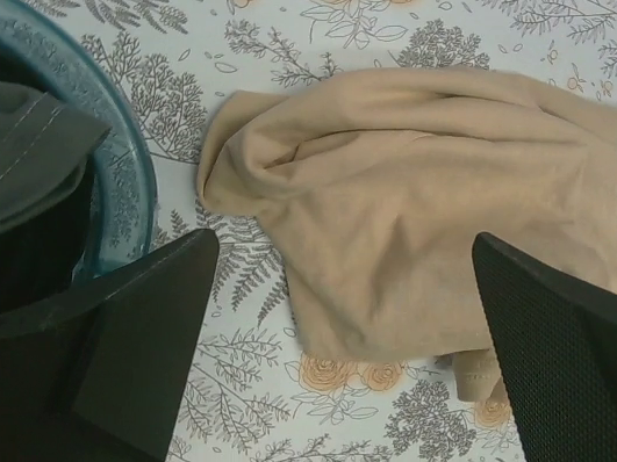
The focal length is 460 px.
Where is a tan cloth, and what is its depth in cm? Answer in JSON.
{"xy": [373, 172], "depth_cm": 25.7}
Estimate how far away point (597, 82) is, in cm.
32.3
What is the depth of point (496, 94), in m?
0.274
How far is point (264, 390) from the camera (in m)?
0.278
